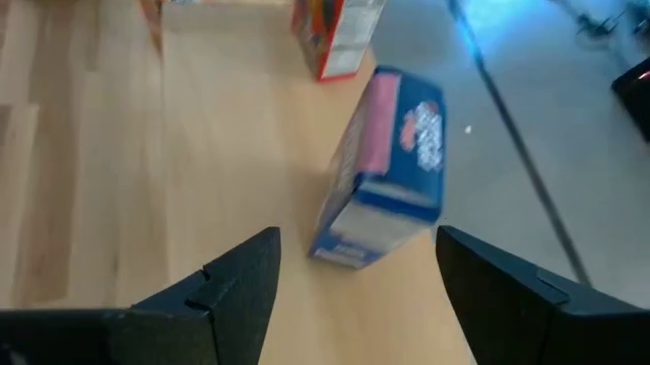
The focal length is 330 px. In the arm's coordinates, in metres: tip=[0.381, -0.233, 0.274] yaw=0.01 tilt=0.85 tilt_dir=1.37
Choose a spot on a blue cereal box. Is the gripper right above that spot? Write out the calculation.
Blue cereal box: pixel (382, 204)
Where the gripper would land: (301, 295)
Error right in the image ~ 0.015 m
Error up in the image ~ 0.022 m
Image right, in the arm's axes = (cos(yaw), sin(yaw)) = (cos(0.01), sin(0.01)) = (1.000, 0.010)
Image up, in the arm's axes = (-sin(yaw), cos(yaw)) = (-0.010, 1.000)
Move = error right * image right + error up * image up = 0.015 * (1.000, 0.010) + 0.022 * (-0.010, 1.000) = (0.015, 0.022) m
Goal = tip + move = (0.381, -0.233) + (0.015, 0.022) = (0.396, -0.211) m
Distance to move = sqrt(0.015**2 + 0.022**2) = 0.027 m
Lined up (within 0.02 m)? 0.027 >= 0.02, so no
